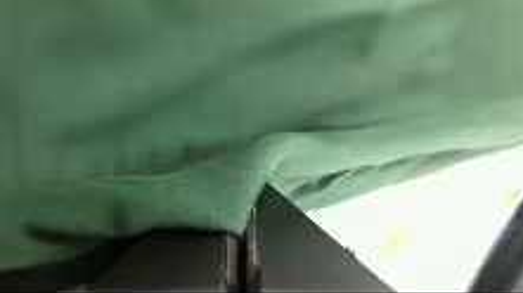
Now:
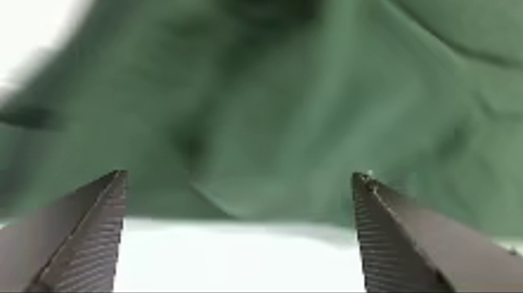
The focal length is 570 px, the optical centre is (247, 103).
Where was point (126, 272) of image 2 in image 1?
out of view
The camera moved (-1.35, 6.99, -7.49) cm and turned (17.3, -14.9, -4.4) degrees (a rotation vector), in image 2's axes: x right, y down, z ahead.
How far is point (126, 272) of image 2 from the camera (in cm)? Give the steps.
Match in image 1: out of view, so can't triangulate
Depth ≈ 28.9 cm
